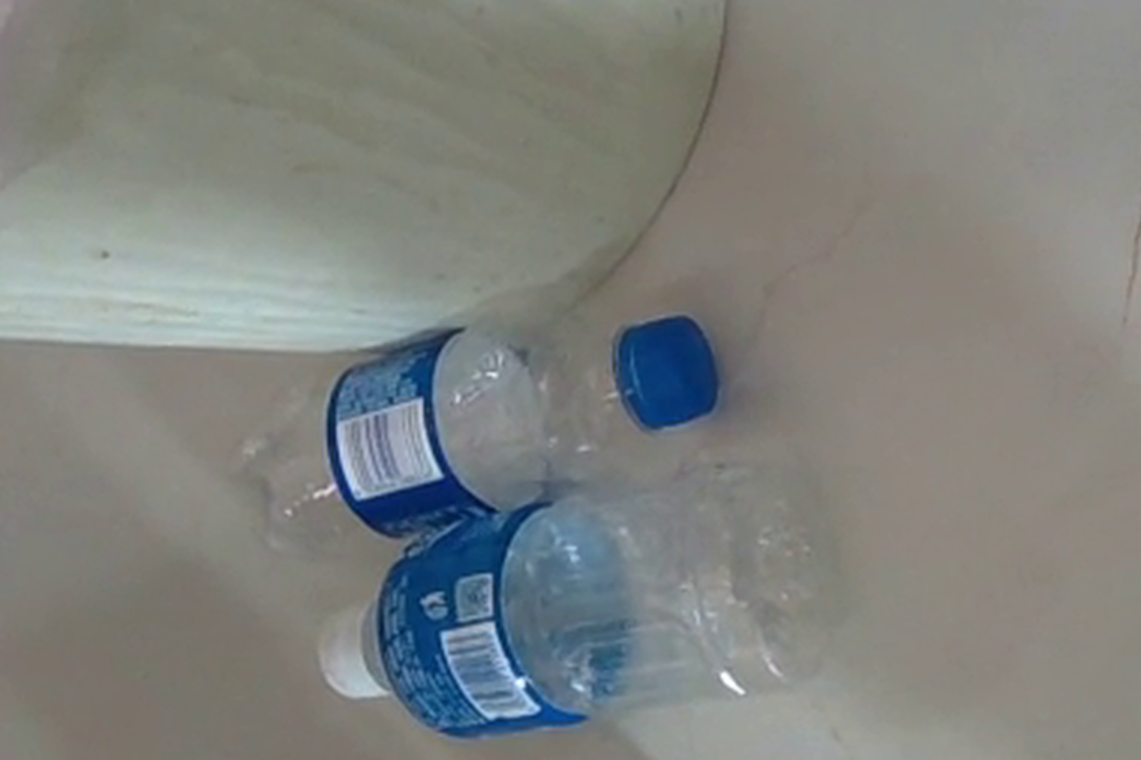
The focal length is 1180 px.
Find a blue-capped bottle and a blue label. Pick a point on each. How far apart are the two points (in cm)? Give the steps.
Blue-capped bottle: at (484, 416), depth: about 33.4 cm
Blue label: at (451, 668), depth: about 31.8 cm
Gap in the image plane: about 6.8 cm
Depth gap = 33.4 - 31.8 = 1.6 cm
Distance = sqrt(gap in the image plane^2 + depth gap^2) = sqrt(6.8^2 + 1.6^2) = 7.0 cm
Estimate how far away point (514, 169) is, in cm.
30.1
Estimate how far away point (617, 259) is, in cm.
37.0
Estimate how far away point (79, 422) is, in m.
0.50
